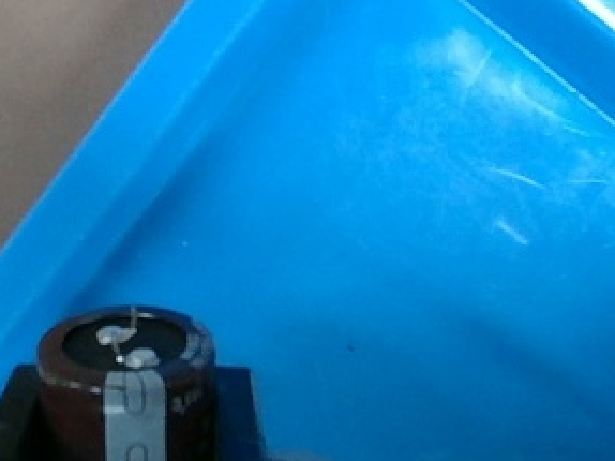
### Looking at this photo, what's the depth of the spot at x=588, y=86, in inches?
8.1

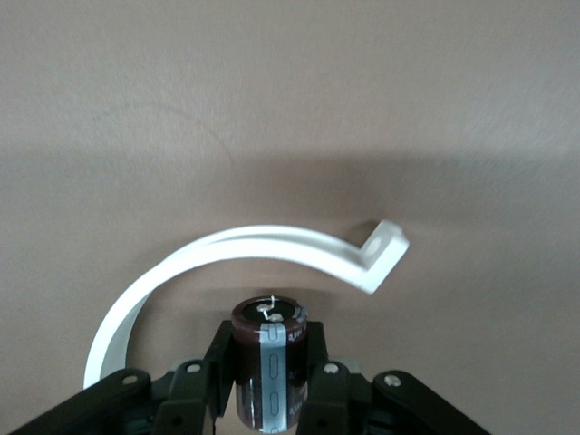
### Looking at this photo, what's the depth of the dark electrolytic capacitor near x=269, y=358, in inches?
5.1

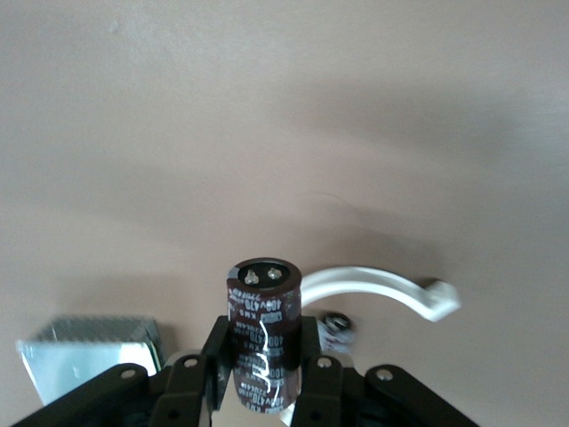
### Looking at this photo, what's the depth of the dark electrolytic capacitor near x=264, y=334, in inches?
5.2

